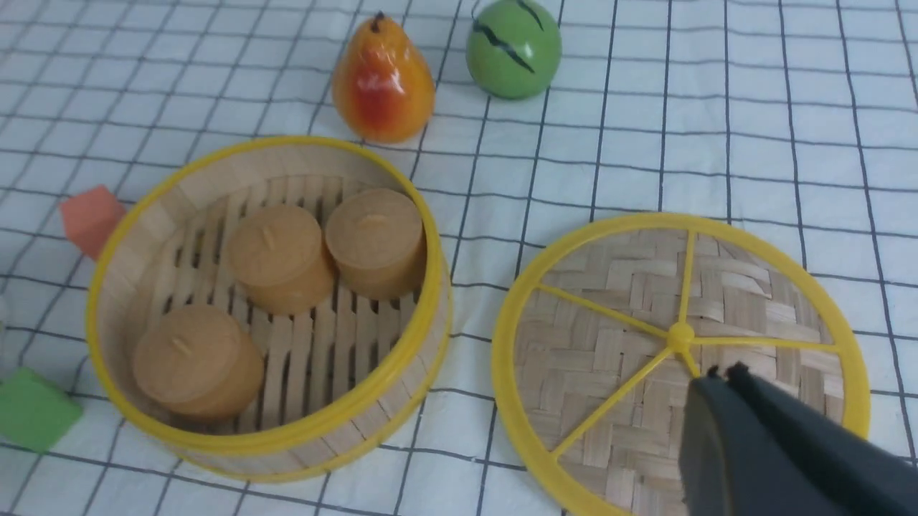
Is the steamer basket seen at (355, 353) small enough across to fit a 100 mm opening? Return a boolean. false
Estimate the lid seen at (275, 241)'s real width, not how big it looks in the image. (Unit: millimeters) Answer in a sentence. The true width of the lid seen at (275, 241) is 60 mm.
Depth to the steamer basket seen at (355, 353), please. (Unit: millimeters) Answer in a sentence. The distance from the camera to the steamer basket seen at (355, 353) is 409 mm.
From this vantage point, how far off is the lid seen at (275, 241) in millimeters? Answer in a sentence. The lid seen at (275, 241) sits 415 mm from the camera.
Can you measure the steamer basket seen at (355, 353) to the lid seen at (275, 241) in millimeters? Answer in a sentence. The straight-line distance between the steamer basket seen at (355, 353) and the lid seen at (275, 241) is 88 mm.
